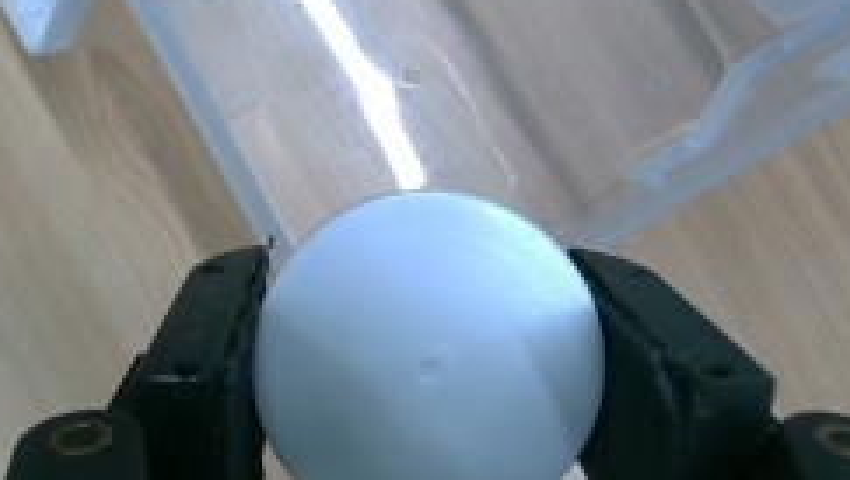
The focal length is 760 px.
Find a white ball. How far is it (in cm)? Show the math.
Location: (428, 334)
Edges: (257, 366), (599, 366)
Size in pixels = 599 - 257 = 342 px
Real size ≈ 3.9 cm
Depth = focal length * real size / size in pixels = 760 * 3.9 / 342 = 8.7 cm
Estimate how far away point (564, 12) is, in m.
0.28
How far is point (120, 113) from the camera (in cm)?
27.5
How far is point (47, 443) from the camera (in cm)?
6.9
